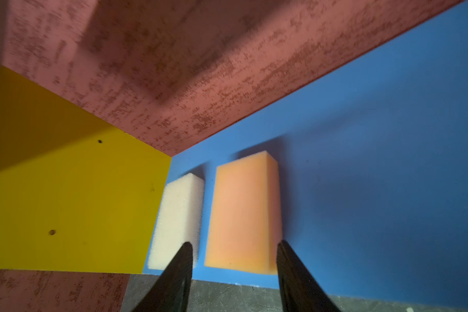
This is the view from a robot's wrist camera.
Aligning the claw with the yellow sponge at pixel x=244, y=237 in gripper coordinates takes 1.3 centimeters to the right and 4.4 centimeters down.
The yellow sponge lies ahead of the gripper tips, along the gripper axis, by 4.3 centimeters.
